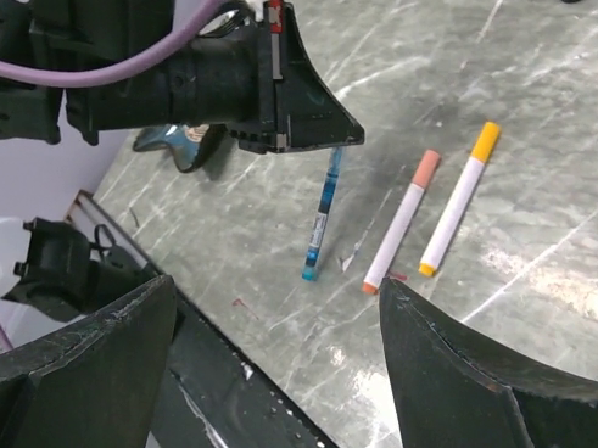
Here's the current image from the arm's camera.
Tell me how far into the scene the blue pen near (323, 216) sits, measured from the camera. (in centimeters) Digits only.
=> 40.3
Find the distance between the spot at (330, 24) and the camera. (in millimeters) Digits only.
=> 532
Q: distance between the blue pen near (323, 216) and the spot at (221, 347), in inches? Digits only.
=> 6.5
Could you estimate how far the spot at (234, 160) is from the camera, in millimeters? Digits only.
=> 552
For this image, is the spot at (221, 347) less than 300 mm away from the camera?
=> no
